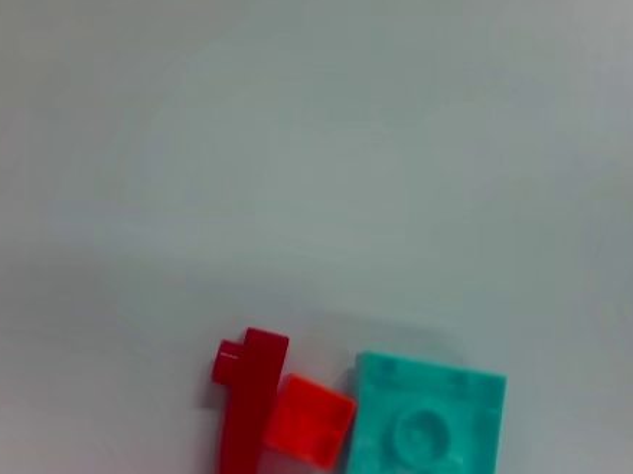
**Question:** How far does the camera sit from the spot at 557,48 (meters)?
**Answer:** about 0.222 m

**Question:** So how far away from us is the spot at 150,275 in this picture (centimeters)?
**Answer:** about 19.5 cm

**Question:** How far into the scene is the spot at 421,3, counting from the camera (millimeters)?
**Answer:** about 218 mm

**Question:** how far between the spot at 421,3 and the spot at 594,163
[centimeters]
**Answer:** about 5.7 cm

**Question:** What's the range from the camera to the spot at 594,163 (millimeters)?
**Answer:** about 218 mm

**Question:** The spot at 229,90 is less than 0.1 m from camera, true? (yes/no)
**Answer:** no

